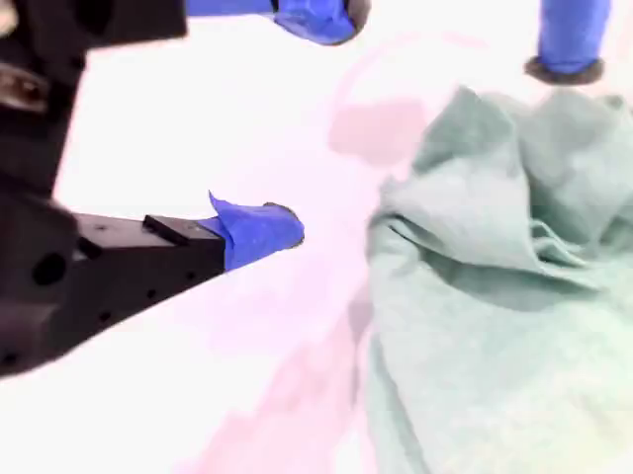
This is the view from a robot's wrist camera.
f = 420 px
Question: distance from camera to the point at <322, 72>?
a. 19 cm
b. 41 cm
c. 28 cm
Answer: c.

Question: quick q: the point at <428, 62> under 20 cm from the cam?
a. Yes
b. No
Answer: b.

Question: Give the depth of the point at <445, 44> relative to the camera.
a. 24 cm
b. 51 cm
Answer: a.

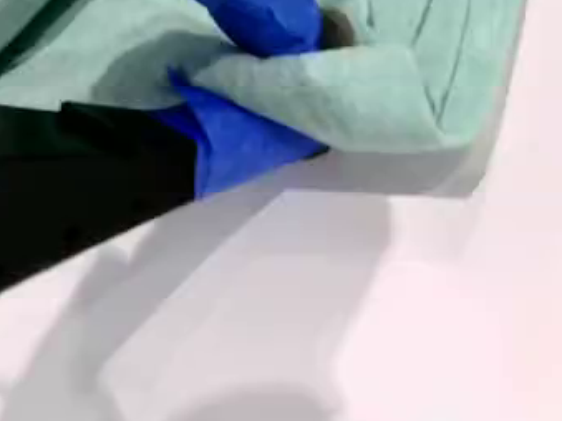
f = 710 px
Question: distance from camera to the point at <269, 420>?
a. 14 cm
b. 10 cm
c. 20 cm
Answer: a.

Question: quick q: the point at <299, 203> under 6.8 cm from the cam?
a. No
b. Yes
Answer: a.

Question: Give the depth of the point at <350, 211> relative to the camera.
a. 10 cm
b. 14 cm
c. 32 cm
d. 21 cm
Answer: b.

